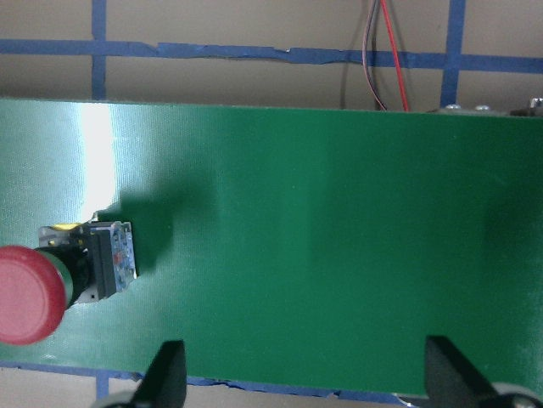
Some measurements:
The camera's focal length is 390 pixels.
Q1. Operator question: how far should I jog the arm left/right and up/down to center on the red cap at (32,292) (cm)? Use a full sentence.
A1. To line the gripper up with the red cap at (32,292), it should move 10.4 cm to the left and 2.6 cm up.

